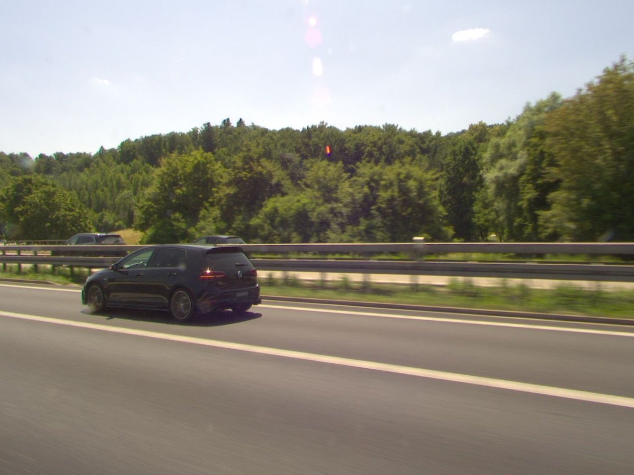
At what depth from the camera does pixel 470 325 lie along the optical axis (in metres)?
8.64

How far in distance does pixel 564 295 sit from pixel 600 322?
57.0 inches

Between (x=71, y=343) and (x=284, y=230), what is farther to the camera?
(x=284, y=230)

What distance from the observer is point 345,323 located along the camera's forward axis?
30.4 feet

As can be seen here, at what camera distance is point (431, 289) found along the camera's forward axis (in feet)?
40.5

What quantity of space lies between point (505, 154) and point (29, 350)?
159ft

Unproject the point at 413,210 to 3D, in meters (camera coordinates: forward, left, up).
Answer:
(32.38, -6.37, 1.68)

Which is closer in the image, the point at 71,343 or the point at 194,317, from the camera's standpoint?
the point at 71,343

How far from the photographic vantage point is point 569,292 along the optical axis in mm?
9703

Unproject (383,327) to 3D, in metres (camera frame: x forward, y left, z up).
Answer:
(8.65, -1.17, -1.51)

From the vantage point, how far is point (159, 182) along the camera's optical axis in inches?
1843

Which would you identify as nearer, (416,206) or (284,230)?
(416,206)

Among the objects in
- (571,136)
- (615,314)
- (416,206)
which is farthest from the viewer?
(416,206)

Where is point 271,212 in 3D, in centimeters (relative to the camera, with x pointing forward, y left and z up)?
(3642, 330, 173)

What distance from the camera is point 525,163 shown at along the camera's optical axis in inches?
1770

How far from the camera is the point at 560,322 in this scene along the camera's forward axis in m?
9.15

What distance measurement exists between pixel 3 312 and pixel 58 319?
1904mm

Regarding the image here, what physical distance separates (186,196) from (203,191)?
149 cm

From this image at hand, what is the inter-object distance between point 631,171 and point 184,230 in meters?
32.3

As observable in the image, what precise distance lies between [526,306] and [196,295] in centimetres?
664

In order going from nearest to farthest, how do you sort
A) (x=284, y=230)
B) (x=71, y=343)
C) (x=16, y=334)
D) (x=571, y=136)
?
1. (x=71, y=343)
2. (x=16, y=334)
3. (x=571, y=136)
4. (x=284, y=230)

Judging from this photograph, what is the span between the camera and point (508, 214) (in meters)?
47.2

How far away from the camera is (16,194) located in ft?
211
